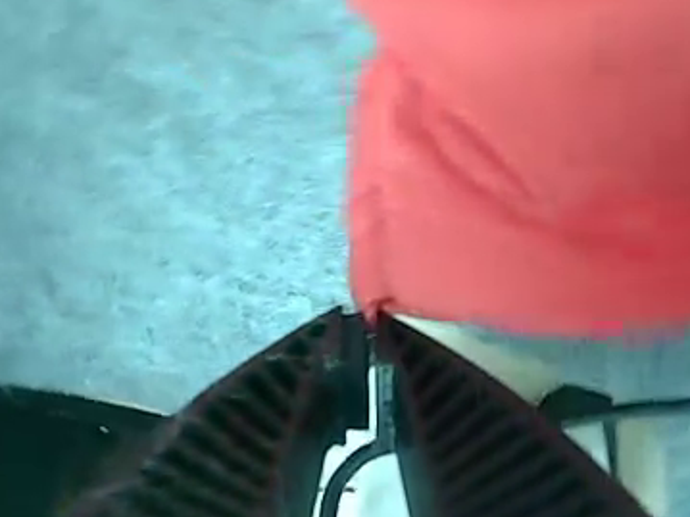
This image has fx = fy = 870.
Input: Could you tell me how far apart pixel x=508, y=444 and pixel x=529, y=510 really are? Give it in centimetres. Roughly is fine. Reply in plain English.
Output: It's about 1 centimeter.
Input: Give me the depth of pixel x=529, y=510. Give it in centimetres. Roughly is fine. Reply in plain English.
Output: Roughly 9 centimeters.
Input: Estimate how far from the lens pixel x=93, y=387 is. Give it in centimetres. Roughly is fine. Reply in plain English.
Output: The depth is 23 centimeters.
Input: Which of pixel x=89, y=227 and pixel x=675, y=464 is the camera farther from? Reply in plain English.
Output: I'd go with pixel x=675, y=464.
